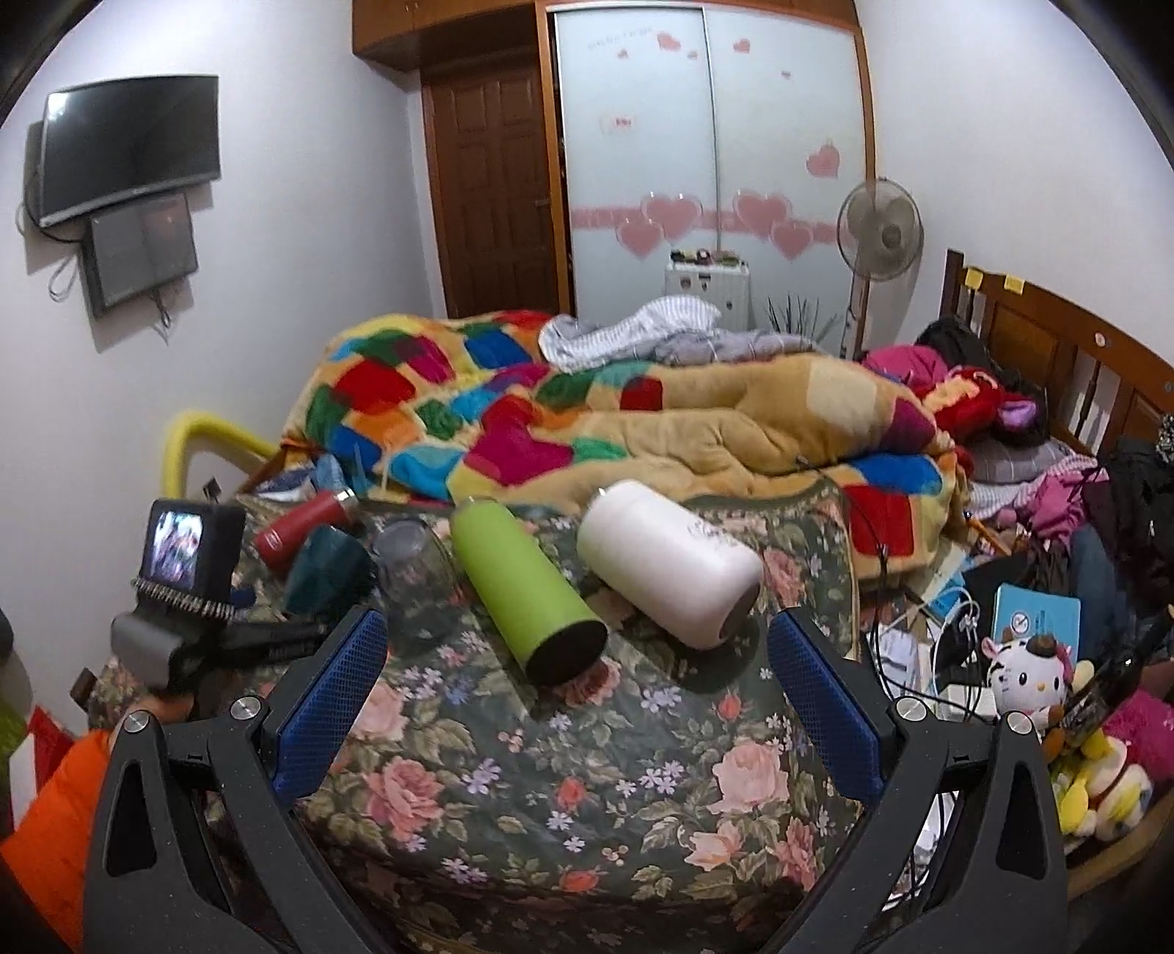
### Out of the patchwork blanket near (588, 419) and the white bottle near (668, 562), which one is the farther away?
patchwork blanket

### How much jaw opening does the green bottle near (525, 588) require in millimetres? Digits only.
62

